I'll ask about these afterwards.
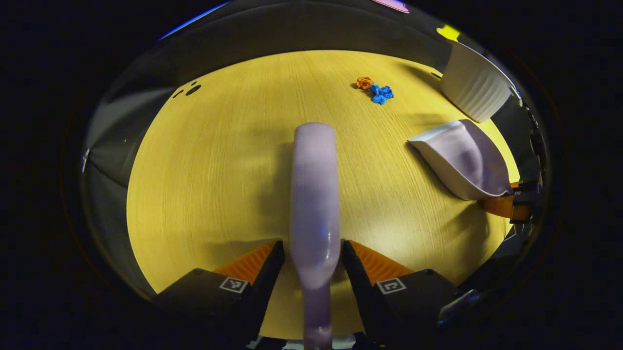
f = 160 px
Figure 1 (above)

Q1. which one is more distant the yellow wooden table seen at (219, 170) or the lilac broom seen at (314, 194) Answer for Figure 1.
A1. The yellow wooden table is further away.

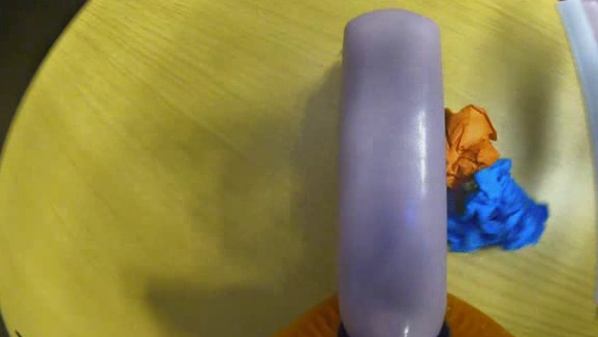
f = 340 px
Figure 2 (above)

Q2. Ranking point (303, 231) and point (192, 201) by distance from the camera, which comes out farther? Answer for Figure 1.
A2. Farther: point (192, 201)

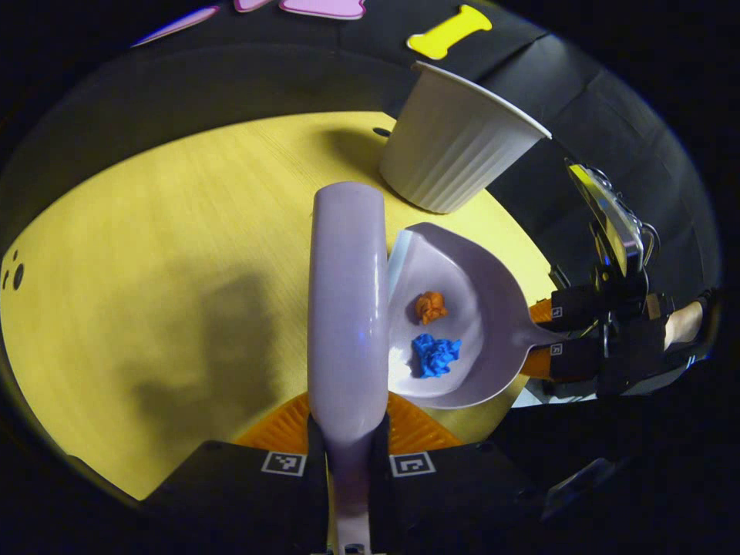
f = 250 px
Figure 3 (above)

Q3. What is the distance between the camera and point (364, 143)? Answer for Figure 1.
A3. The depth is 18.9 centimeters.

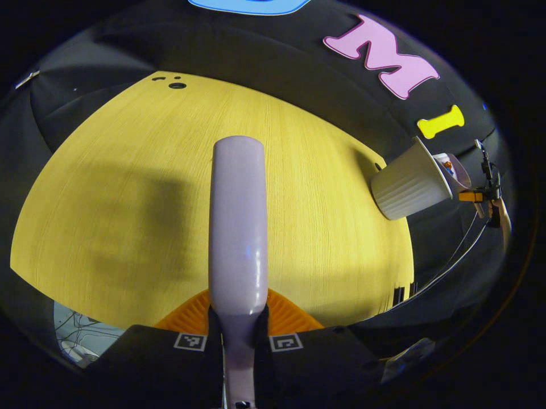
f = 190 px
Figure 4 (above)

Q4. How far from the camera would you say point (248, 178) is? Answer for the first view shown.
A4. It's 17.5 centimeters away.

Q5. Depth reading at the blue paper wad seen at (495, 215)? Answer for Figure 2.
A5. It's roughly 11.8 centimeters from the lens.

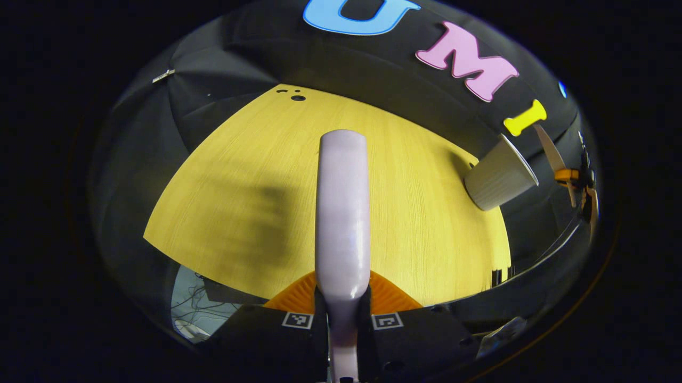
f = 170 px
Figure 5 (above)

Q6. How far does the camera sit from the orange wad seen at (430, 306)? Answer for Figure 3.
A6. Around 23.4 centimeters.

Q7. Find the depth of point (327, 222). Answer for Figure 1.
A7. It's about 10.8 centimeters away.

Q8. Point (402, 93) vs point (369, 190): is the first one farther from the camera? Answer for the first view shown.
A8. Yes

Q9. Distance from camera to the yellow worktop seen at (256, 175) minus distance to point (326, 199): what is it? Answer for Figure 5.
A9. My estimate is 19.3 centimeters.

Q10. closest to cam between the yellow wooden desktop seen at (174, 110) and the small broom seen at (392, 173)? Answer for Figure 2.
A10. The small broom is nearer.

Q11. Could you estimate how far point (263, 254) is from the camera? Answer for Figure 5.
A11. I'd say 23.2 centimeters.

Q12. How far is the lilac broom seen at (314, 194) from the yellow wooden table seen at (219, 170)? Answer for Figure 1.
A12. My estimate is 14.2 centimeters.

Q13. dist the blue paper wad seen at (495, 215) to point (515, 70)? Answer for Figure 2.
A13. About 9.0 centimeters apart.

